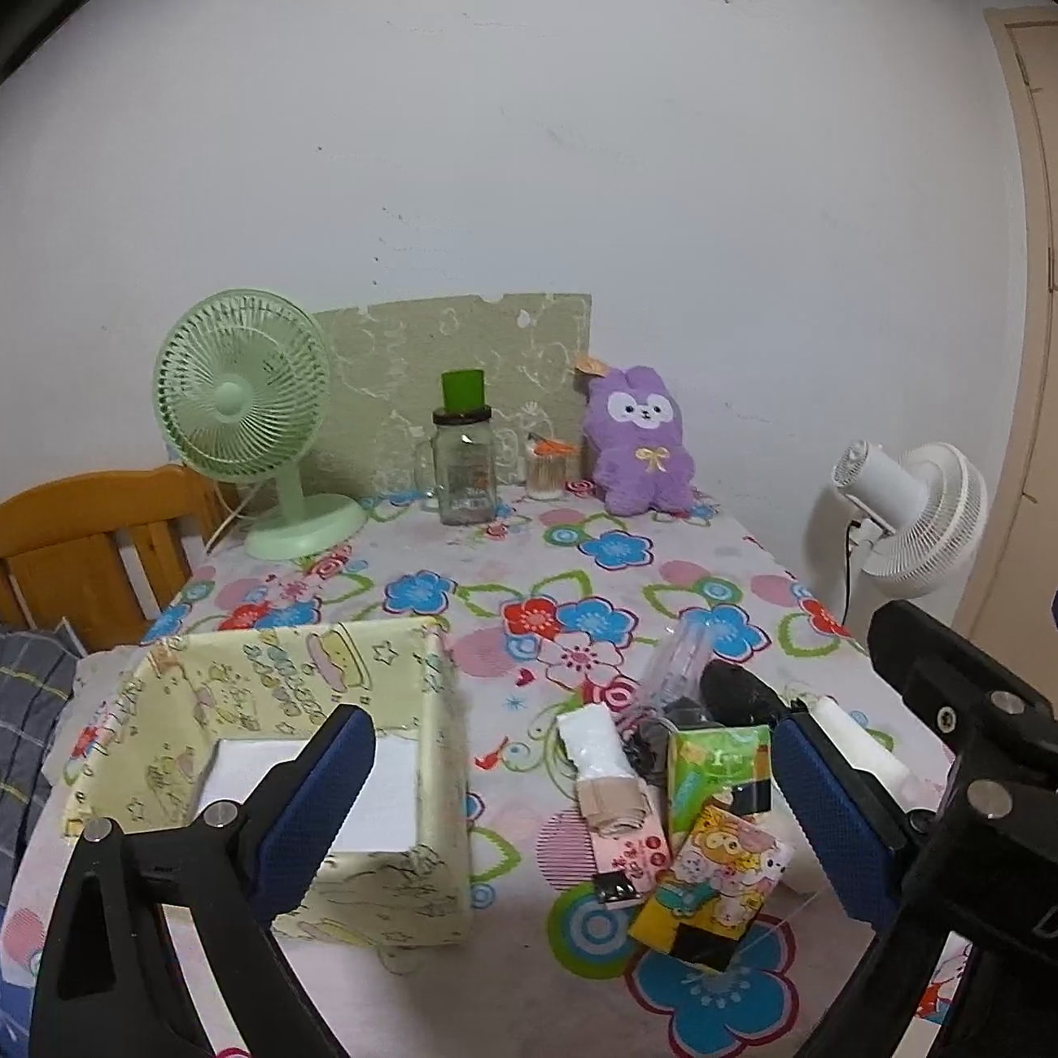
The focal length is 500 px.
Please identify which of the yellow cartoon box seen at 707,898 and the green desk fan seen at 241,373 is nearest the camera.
The yellow cartoon box is nearer.
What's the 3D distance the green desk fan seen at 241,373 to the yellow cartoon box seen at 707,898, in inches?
Looks like 22.1 in.
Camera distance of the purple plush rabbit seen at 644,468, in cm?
The depth is 62.6 cm.
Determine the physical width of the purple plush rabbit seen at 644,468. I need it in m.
Around 0.124 m, I'd say.
